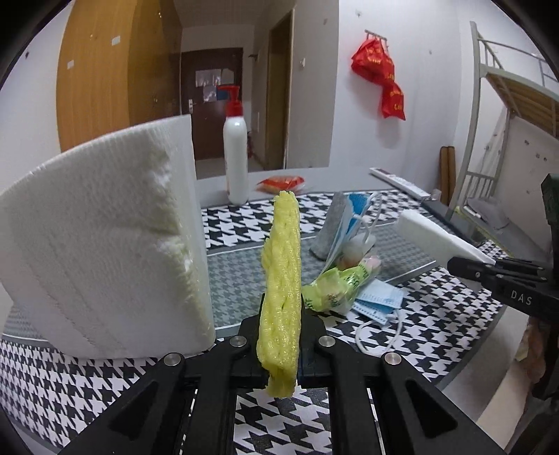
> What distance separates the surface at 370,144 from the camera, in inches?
53.6
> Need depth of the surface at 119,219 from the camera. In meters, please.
0.073
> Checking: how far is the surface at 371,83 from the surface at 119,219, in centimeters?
163.0
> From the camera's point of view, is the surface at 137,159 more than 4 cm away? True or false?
true
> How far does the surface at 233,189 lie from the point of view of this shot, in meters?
0.340
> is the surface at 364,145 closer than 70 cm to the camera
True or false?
false
